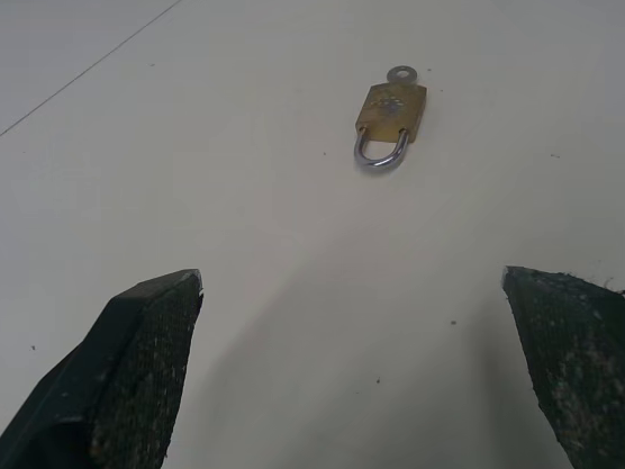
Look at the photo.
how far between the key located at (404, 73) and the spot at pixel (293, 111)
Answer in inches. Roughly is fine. My estimate is 2 inches.
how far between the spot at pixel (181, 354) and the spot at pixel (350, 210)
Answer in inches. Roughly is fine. My estimate is 3 inches.
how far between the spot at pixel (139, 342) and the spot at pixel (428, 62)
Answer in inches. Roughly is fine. My estimate is 7 inches.
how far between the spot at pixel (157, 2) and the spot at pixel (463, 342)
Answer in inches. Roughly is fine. My estimate is 11 inches.
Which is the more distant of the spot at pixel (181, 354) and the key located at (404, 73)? The key located at (404, 73), by depth.
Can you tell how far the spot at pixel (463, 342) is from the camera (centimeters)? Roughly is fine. Somewhere near 12 centimeters.
